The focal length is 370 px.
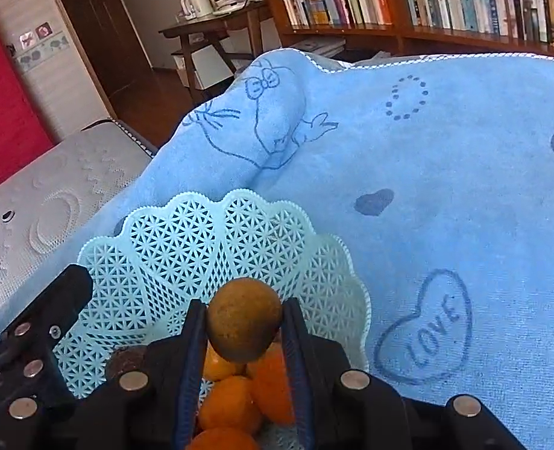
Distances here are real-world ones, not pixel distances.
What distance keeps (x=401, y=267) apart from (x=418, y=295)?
26 millimetres

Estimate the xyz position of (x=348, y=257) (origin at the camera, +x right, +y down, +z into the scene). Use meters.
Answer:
(0.039, 0.018, 0.202)

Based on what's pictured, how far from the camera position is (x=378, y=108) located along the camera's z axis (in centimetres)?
39.3

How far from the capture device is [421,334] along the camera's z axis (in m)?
0.207

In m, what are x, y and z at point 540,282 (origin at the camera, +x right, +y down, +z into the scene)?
(0.175, 0.038, 0.198)

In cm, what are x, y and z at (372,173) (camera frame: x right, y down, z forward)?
(8.7, -4.6, 32.6)

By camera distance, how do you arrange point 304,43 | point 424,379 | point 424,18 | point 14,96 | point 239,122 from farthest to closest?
1. point 14,96
2. point 304,43
3. point 424,18
4. point 239,122
5. point 424,379

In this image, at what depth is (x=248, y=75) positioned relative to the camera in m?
0.369

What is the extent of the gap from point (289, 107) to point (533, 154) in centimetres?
25.2

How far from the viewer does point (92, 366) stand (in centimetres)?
22.4

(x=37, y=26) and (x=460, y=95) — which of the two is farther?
(x=37, y=26)

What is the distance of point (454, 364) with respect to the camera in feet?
0.614

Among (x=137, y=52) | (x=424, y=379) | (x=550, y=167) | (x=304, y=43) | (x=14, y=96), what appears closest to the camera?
(x=424, y=379)

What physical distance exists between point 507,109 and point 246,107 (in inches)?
10.84

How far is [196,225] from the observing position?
0.884 feet

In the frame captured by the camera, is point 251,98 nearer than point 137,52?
Yes

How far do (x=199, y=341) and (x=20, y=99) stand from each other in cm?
330.9

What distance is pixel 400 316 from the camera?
0.219m

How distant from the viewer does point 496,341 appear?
187 millimetres

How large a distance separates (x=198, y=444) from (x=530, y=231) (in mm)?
253

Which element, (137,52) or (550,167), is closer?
(550,167)

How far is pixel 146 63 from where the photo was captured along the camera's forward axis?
485.9 centimetres

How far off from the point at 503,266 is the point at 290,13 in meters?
1.899
